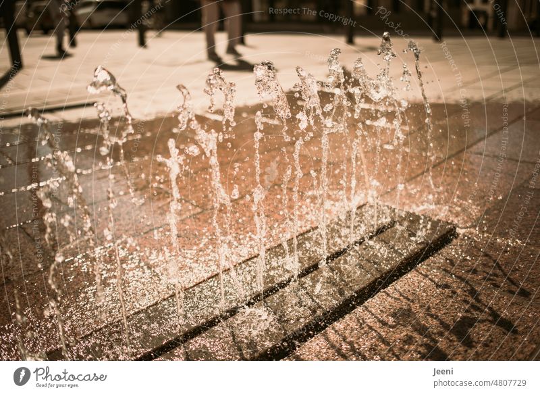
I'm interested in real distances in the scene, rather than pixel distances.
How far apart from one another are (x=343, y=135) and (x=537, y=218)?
2096mm

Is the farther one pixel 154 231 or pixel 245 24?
pixel 245 24

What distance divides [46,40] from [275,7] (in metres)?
9.77

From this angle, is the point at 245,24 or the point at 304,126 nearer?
the point at 304,126

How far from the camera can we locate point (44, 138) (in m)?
5.37

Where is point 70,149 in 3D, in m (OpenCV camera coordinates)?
(-2.00, -0.48, 4.96)

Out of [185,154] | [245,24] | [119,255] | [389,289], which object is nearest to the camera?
[389,289]

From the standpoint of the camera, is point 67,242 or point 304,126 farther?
point 304,126

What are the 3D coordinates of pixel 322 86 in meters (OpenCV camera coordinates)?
(0.78, -1.66, 7.40)

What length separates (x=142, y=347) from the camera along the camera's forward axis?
7.14 feet

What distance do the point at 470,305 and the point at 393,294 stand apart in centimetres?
36

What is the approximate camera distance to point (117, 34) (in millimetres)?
19141

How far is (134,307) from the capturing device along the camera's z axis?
8.11ft

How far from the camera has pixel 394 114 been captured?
559 cm

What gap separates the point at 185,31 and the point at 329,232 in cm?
1960

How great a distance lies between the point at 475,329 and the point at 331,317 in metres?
0.64

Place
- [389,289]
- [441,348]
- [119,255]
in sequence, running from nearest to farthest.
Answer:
[441,348] → [389,289] → [119,255]

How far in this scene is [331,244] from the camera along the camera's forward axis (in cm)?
288

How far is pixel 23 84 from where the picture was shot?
8.51 metres

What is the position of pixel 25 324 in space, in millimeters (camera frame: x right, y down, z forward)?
(-1185, 616, 2402)

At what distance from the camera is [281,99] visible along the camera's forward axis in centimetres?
499

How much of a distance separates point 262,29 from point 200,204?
18.4 metres

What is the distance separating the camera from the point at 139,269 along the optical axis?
280cm
